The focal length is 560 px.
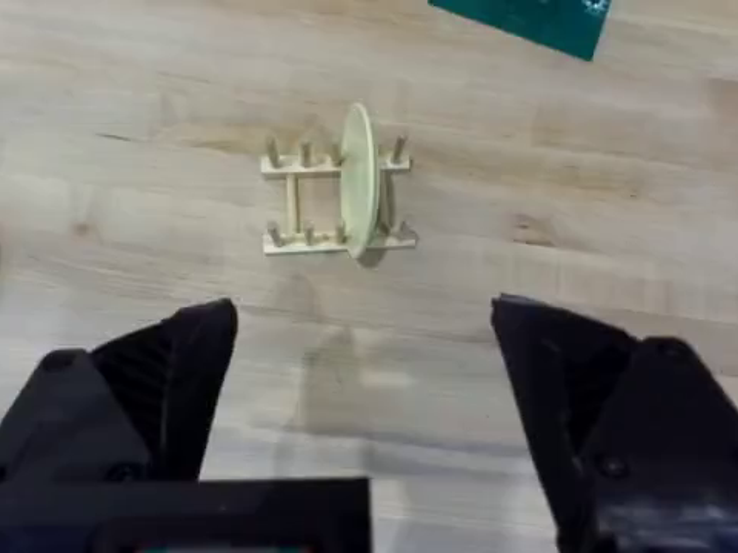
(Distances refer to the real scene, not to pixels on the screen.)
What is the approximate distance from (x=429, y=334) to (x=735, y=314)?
0.27 metres

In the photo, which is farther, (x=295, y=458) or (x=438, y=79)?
(x=438, y=79)

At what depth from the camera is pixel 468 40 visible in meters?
0.52

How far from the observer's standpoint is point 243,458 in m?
0.45

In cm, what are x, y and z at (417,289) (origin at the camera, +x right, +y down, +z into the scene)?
(4.1, 1.1, 47.7)

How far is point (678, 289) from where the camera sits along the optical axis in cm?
49.0

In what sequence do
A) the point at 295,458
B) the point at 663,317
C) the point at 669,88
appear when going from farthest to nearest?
1. the point at 669,88
2. the point at 663,317
3. the point at 295,458

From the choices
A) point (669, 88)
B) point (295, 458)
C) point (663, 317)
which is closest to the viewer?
point (295, 458)

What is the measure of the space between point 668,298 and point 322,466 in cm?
32.5

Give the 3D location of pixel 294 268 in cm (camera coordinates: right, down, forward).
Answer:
(-6.3, -0.7, 47.4)

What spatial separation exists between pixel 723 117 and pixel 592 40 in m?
0.14

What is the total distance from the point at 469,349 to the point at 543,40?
0.960 ft

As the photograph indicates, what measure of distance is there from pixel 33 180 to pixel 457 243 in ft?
1.20

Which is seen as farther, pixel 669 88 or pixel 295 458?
pixel 669 88

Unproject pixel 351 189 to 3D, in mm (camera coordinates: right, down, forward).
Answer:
(-14, -68, 435)

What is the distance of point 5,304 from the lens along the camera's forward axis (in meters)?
0.46

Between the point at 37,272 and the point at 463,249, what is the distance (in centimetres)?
35.7

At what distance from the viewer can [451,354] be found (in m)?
0.47

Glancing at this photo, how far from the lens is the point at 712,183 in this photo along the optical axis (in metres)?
0.51

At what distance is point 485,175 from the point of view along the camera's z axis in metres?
0.50

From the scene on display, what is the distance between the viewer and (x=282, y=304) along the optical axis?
0.47 meters

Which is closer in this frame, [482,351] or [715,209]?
[482,351]

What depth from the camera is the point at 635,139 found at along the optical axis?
50.9 centimetres
